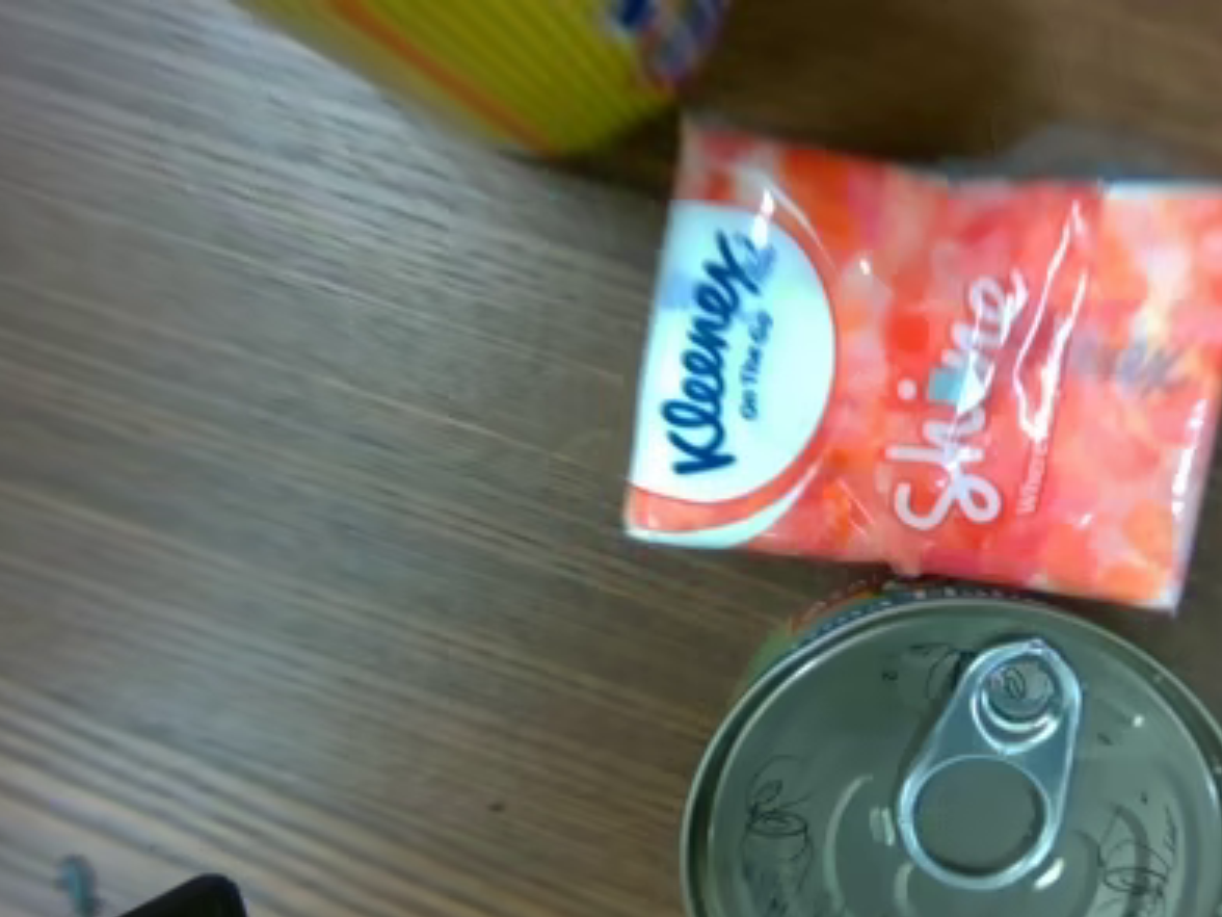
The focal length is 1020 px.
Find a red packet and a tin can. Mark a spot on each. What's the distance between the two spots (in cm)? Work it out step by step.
Red packet: at (930, 391), depth ≈ 12.2 cm
Tin can: at (974, 837), depth ≈ 12.8 cm
Offset in the image plane ≈ 5.6 cm
Depth offset = 12.8 - 12.2 = 0.6 cm
Distance = √(offset in the image plane² + depth offset²) = √(5.6² + 0.6²) = 5.6 cm
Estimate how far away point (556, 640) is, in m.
0.169
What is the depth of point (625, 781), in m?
0.172
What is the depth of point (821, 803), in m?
0.130
